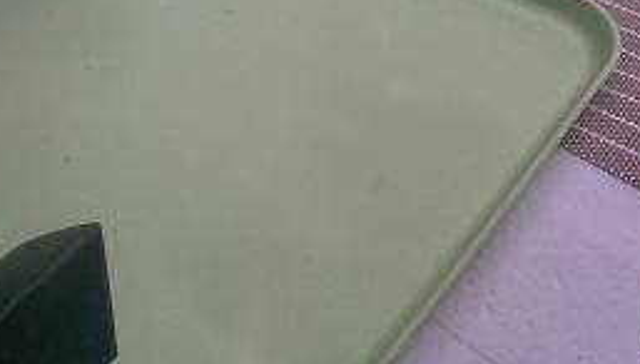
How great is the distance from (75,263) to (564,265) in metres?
0.162

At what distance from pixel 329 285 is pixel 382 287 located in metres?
0.018

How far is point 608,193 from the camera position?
19.9 cm

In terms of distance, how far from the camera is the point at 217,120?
0.768 ft

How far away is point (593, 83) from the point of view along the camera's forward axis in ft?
0.701

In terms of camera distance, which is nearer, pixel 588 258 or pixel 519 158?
pixel 588 258

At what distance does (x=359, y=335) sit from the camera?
6.94 inches

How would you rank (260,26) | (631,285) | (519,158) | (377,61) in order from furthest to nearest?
(260,26), (377,61), (519,158), (631,285)

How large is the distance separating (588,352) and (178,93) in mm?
192

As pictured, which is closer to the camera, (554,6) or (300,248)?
(300,248)

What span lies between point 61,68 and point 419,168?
17.8 centimetres

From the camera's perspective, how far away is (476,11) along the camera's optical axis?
25.3 cm

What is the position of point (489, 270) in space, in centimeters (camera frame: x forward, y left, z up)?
(18.7, -5.9, -3.1)

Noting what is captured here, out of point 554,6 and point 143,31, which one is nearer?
point 554,6

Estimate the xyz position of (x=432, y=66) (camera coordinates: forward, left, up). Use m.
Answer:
(0.238, -0.049, 0.050)

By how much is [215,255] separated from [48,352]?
0.420ft

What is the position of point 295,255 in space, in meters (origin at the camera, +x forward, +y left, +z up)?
(0.195, 0.009, -0.027)

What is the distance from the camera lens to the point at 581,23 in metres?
0.238

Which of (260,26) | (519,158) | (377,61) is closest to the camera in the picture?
(519,158)

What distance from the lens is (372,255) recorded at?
0.630ft

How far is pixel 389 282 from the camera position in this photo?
0.185 metres

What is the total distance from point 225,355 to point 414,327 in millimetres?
63

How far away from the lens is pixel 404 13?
0.257 m
